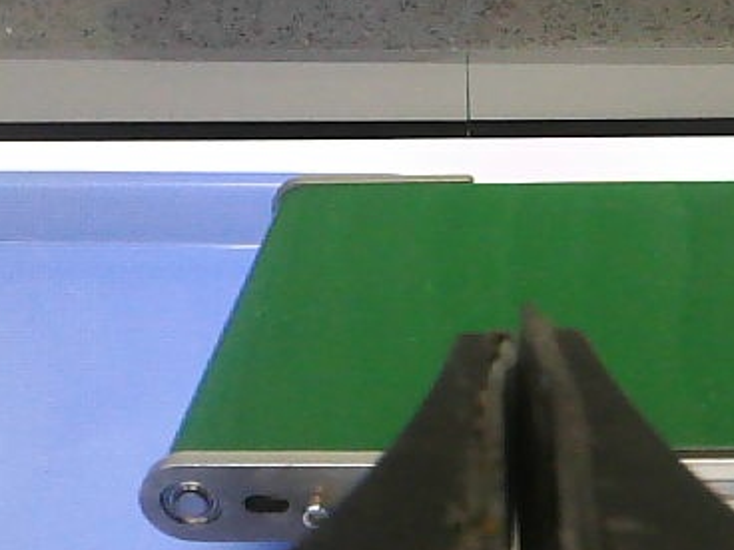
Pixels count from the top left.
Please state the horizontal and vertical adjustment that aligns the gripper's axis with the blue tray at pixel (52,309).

193 millimetres to the left and 132 millimetres down

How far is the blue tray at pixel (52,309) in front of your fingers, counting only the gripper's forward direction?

approximately 285 millimetres

